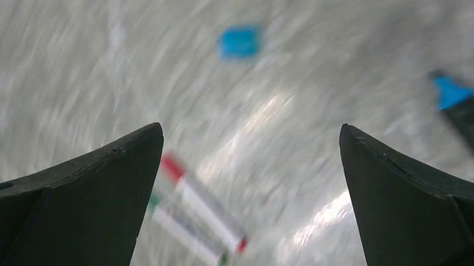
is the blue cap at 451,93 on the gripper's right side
Yes
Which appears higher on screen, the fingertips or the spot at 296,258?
In the photo, the fingertips appear higher than the spot at 296,258.
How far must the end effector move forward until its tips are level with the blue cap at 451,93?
The blue cap at 451,93: 2.6 inches.
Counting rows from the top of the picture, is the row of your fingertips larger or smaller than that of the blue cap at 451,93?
The row number is larger for the fingertips.
